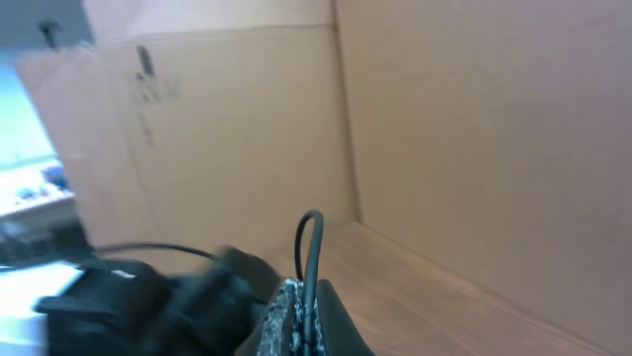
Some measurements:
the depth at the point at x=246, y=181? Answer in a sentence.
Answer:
Its depth is about 93.9cm.
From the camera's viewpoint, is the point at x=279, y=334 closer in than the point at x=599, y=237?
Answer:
Yes.
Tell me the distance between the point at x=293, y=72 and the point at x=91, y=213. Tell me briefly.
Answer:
Close to 64.6cm.
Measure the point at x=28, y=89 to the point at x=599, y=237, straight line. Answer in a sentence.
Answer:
I'd say 107.5cm.
